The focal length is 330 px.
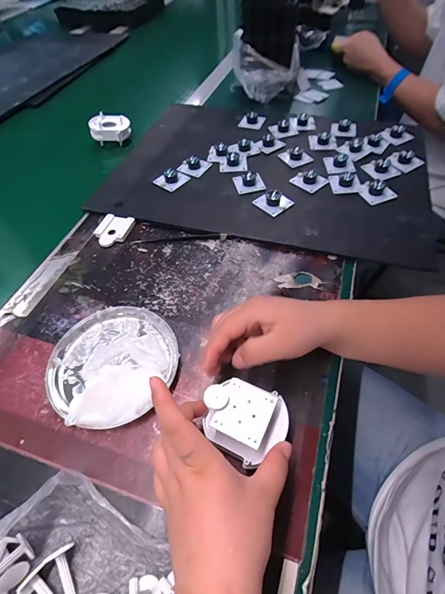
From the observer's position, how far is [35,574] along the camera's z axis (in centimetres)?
23.3

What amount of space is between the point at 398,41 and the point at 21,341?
1.328 metres

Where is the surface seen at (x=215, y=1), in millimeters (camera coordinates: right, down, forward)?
(-46, -1919, 2118)

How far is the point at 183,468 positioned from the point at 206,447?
0.066 ft

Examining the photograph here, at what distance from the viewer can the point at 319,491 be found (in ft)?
0.871

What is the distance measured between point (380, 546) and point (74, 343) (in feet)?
1.302

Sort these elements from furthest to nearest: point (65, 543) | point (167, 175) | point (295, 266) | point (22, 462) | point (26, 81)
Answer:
point (26, 81) > point (167, 175) > point (295, 266) > point (22, 462) > point (65, 543)

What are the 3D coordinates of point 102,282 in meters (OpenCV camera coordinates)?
(-0.149, -0.018, 0.404)

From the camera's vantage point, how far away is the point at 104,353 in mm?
344

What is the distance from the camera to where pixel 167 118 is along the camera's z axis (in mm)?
649

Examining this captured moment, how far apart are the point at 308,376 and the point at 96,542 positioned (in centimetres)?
22.5

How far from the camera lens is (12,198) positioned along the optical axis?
828mm

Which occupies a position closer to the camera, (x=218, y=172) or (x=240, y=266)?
(x=240, y=266)

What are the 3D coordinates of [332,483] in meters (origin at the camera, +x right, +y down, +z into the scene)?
(0.162, 0.273, 0.479)

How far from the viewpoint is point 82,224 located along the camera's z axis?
47.8cm

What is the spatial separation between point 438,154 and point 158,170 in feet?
1.915

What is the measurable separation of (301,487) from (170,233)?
0.335 meters

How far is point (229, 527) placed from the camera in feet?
0.632

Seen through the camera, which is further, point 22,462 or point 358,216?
point 358,216

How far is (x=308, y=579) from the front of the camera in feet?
0.768

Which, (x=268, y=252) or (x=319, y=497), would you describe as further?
(x=268, y=252)

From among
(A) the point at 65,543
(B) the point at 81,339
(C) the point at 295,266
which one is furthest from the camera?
(C) the point at 295,266

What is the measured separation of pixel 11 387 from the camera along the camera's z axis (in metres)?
0.328
